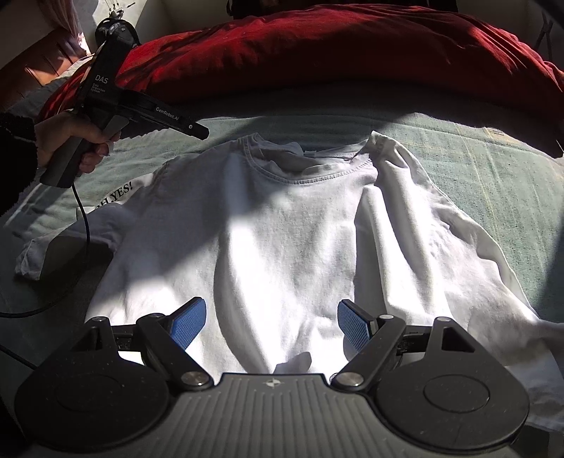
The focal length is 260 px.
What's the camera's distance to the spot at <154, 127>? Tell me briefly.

In camera coordinates, the spot at <154, 127> has a depth of 51.7 cm.

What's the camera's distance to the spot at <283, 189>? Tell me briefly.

In camera coordinates, the spot at <283, 189> has a depth of 29.7 cm.

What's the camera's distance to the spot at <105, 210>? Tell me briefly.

In camera coordinates, the spot at <105, 210> has a depth of 36.6 cm.

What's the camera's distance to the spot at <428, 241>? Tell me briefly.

In camera coordinates, the spot at <428, 241> has a depth of 20.4 cm.

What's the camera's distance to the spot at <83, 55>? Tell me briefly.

In camera coordinates, the spot at <83, 55> has a depth of 95.0 cm.

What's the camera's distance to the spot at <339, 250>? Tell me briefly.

In camera coordinates, the spot at <339, 250> has a depth of 23.9 cm.

